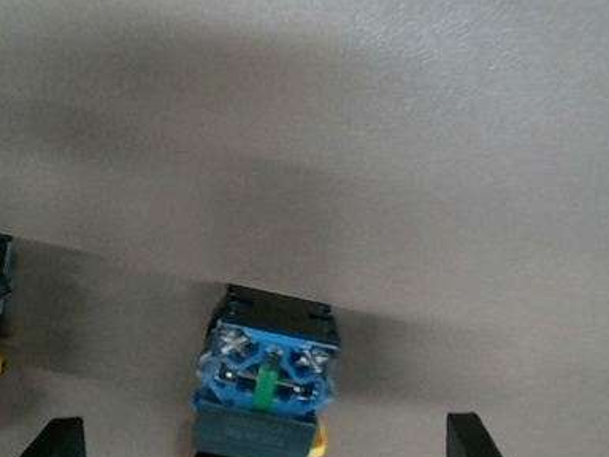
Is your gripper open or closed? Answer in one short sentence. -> My gripper is open.
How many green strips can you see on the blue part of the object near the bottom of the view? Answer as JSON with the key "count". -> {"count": 1}
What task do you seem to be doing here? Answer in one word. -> Picking
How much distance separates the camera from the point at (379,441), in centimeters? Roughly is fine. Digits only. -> 21
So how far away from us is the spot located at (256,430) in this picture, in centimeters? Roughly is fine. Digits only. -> 17
